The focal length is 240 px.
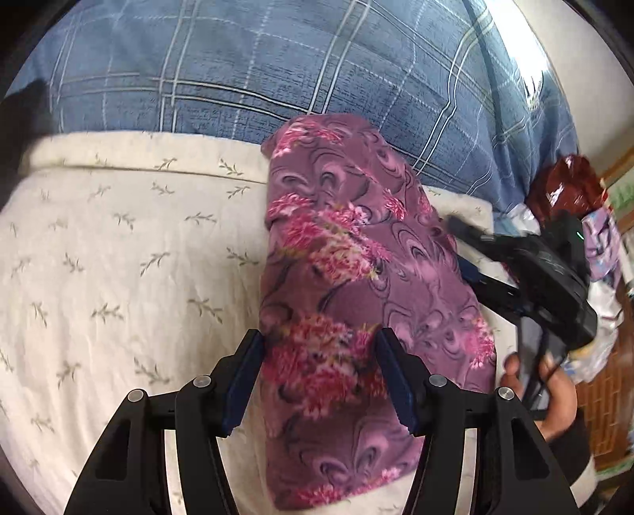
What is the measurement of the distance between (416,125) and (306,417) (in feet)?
0.863

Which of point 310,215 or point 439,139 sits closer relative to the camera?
point 310,215

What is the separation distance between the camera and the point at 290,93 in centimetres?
16.1

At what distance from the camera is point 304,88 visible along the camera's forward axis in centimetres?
16.0

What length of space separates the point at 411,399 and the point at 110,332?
5.72 inches

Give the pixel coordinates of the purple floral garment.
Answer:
(356, 277)

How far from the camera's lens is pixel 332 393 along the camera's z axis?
0.307ft

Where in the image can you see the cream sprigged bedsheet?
(119, 258)

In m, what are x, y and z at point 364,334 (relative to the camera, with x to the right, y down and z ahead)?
(0.021, 0.031, 0.105)

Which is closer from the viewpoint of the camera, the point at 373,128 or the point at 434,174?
the point at 373,128

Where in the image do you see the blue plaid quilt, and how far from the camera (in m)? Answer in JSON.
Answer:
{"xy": [277, 67], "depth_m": 0.140}

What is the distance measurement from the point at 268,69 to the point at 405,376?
21.0 centimetres

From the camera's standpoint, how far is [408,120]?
0.661 feet

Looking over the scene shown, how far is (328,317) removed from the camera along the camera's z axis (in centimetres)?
10.4

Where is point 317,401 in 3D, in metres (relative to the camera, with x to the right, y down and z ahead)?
(0.001, 0.057, 0.092)

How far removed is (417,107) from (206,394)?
10.72 inches

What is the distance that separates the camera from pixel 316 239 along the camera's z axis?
0.395 ft

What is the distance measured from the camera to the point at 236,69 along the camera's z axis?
0.131 metres

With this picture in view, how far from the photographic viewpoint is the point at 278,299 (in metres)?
0.110

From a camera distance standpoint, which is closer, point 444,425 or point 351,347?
point 444,425
